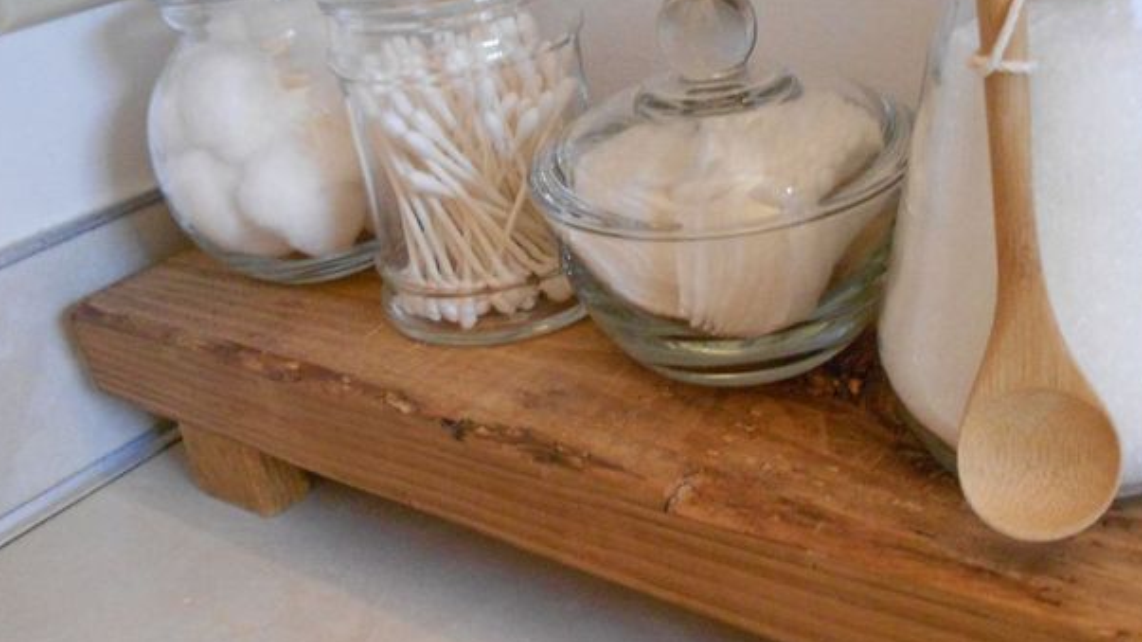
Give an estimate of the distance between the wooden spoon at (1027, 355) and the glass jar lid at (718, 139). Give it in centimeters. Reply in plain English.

The distance separating the wooden spoon at (1027, 355) and the glass jar lid at (718, 139) is roughly 13.7 centimeters.

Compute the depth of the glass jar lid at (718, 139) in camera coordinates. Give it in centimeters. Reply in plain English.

The depth of the glass jar lid at (718, 139) is 60.3 centimeters.

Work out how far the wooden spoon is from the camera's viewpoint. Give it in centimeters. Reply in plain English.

From the viewpoint of this photo, the wooden spoon is 51.2 centimeters away.

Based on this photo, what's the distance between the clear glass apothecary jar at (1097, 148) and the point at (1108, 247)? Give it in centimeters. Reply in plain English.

The vector from the clear glass apothecary jar at (1097, 148) to the point at (1108, 247) has a length of 2.7 centimeters.

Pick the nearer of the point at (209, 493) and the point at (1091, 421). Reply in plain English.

Of the point at (209, 493) and the point at (1091, 421), the shallower in depth is the point at (1091, 421).

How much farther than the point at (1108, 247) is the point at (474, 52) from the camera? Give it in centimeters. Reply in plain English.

The distance from the camera to the point at (474, 52) exceeds that to the point at (1108, 247) by 16.2 centimeters.

